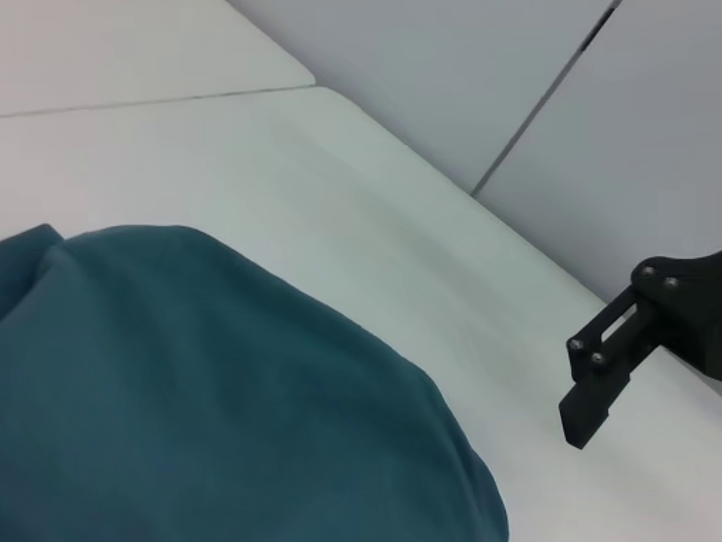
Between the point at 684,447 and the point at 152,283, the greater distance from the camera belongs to the point at 684,447.
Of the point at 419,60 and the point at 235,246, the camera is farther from the point at 419,60.
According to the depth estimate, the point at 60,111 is 52.0 centimetres from the camera.
